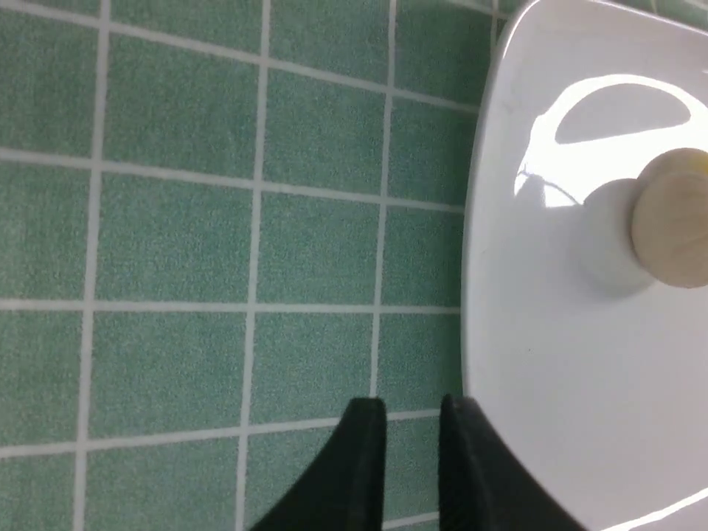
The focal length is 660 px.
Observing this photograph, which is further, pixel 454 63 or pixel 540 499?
pixel 454 63

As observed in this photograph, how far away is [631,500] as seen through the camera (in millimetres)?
298

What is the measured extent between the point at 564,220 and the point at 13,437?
0.695 feet

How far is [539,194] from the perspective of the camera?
0.268 m

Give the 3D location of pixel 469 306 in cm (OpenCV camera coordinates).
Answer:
(4.1, 1.5, 23.7)

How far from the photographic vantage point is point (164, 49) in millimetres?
201

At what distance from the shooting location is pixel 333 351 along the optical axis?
0.230m

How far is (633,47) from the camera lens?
0.958 ft

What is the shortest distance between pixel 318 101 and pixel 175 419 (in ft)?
0.369

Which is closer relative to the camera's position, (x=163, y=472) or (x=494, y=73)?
(x=163, y=472)

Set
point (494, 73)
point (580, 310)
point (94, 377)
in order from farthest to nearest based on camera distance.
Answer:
1. point (580, 310)
2. point (494, 73)
3. point (94, 377)

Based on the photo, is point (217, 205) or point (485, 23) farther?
point (485, 23)

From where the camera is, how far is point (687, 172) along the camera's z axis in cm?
28.5

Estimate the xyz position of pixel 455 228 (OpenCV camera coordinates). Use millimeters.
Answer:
(39, -14, 256)

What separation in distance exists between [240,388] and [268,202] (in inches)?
2.37

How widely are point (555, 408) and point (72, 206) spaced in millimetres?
199

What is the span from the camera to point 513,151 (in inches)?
10.16

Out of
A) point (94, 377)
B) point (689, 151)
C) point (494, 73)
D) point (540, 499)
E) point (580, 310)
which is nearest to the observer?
point (540, 499)

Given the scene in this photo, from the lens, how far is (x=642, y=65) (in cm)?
29.7

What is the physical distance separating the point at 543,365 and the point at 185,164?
0.530ft

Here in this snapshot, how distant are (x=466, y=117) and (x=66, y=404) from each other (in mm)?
171

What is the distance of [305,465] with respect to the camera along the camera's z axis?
8.81 inches

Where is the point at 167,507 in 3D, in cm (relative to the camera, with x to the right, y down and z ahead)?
(-5.6, 7.2, 20.2)
